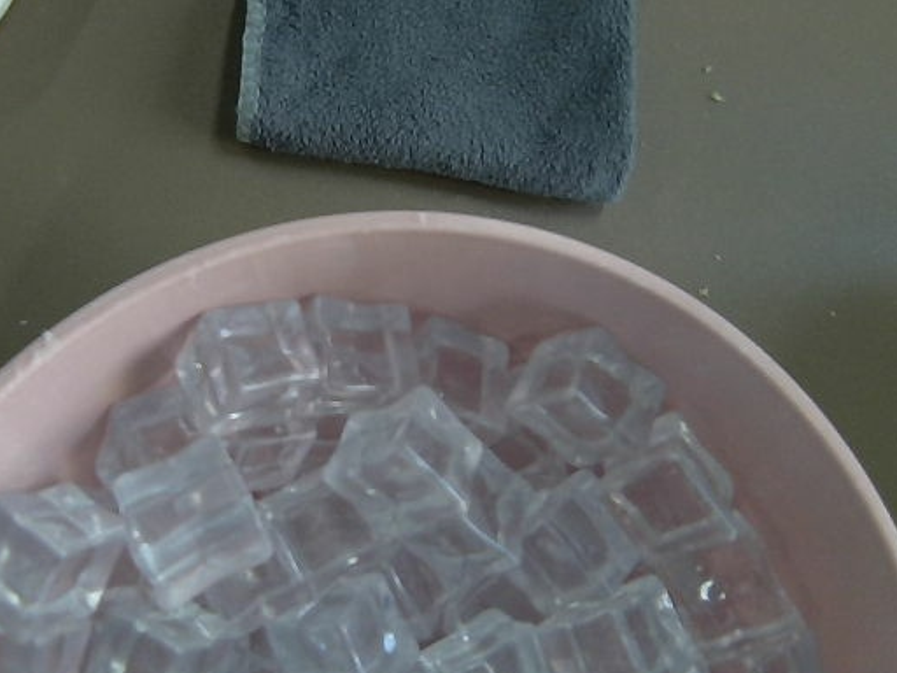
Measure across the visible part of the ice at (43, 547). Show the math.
Physical size: about 2.8 cm
Opposite edges: (12, 621), (70, 486)
Size in pixels = sqrt((70 - 12)^2 + (621 - 486)^2) = 147 px
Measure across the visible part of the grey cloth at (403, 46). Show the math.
Physical size: about 12.0 cm
Opposite edges: (244, 38), (632, 58)
Size in pixels = sqrt((632 - 244)^2 + (58 - 38)^2) = 389 px
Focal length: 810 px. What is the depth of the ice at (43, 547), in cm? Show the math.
Depth = focal length * physical size / size in pixels = 810 * 2.8 / 147 = 15.4 cm
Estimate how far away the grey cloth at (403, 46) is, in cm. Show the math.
Depth = focal length * physical size / size in pixels = 810 * 12.0 / 389 = 25.0 cm
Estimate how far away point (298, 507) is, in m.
0.182
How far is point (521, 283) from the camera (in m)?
0.175
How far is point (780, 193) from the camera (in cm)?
27.4
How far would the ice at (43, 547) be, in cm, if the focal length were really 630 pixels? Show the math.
Depth = focal length * physical size / size in pixels = 630 * 2.8 / 147 = 12.0 cm
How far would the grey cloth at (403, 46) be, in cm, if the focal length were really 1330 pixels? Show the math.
Depth = focal length * physical size / size in pixels = 1330 * 12.0 / 389 = 41.0 cm
